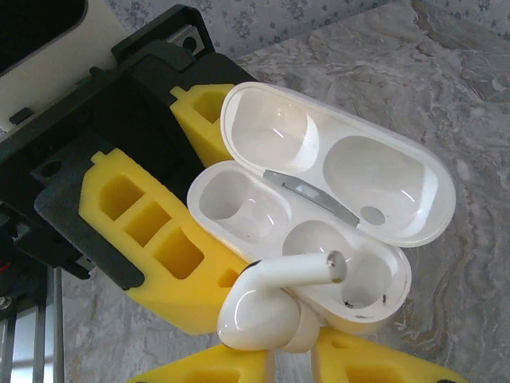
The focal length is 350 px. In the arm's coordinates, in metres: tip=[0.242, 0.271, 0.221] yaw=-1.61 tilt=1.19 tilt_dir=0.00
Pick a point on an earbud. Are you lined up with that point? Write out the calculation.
Earbud: at (271, 306)
Going straight down, the gripper lands at: (293, 345)
Gap right in the image ≈ -0.001 m
Gap up in the image ≈ -0.003 m
Image right, in the arm's axes = (cos(yaw), sin(yaw)) = (cos(-1.61), sin(-1.61)) = (-0.039, -0.999)
Image up, in the arm's axes = (-sin(yaw), cos(yaw)) = (0.999, -0.039)
Move = gap right * image right + gap up * image up = -0.001 * (-0.039, -0.999) + (-0.003) * (0.999, -0.039) = (-0.003, 0.001) m
New position = tip + move = (0.242, 0.271) + (-0.003, 0.001) = (0.239, 0.272) m
Distance to move = sqrt((-0.003)^2 + 0.001^2) = 0.003 m
Lined up (within 0.02 m)? 0.003 < 0.02, so yes
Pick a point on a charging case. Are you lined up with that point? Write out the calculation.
Charging case: at (260, 216)
Going straight down, the gripper lands at: (293, 345)
Gap right in the image ≈ -0.004 m
Gap up in the image ≈ 0.019 m
Image right, in the arm's axes = (cos(yaw), sin(yaw)) = (cos(-1.61), sin(-1.61)) = (-0.039, -0.999)
Image up, in the arm's axes = (-sin(yaw), cos(yaw)) = (0.999, -0.039)
Move = gap right * image right + gap up * image up = -0.004 * (-0.039, -0.999) + 0.019 * (0.999, -0.039) = (0.019, 0.003) m
New position = tip + move = (0.242, 0.271) + (0.019, 0.003) = (0.261, 0.274) m
Distance to move = sqrt(0.019^2 + 0.003^2) = 0.019 m
Lined up (within 0.02 m)? 0.019 < 0.02, so yes
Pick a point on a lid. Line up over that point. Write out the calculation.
Lid: at (361, 168)
Going straight down, the gripper lands at: (293, 345)
Gap right in the image ≈ 0.020 m
Gap up in the image ≈ 0.027 m
Image right, in the arm's axes = (cos(yaw), sin(yaw)) = (cos(-1.61), sin(-1.61)) = (-0.039, -0.999)
Image up, in the arm's axes = (-sin(yaw), cos(yaw)) = (0.999, -0.039)
Move = gap right * image right + gap up * image up = 0.020 * (-0.039, -0.999) + 0.027 * (0.999, -0.039) = (0.026, -0.021) m
New position = tip + move = (0.242, 0.271) + (0.026, -0.021) = (0.268, 0.250) m
Distance to move = sqrt(0.026^2 + (-0.021)^2) = 0.033 m
Lined up already (within 0.02 m)? 0.033 >= 0.02, so no
